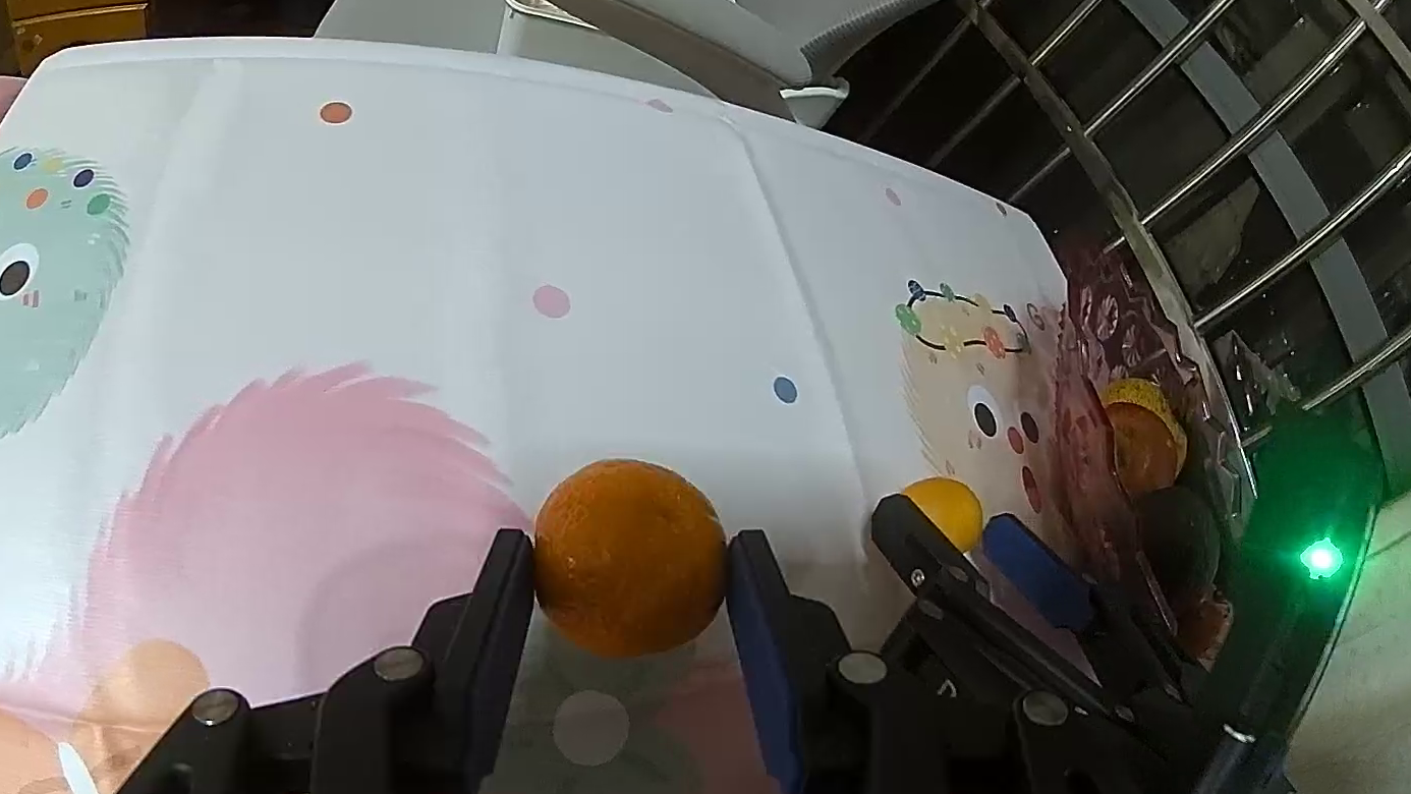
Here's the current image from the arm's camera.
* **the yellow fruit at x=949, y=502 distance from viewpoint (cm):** 19.8
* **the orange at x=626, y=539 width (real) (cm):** 3.5
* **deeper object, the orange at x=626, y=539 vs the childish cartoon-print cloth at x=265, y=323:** childish cartoon-print cloth
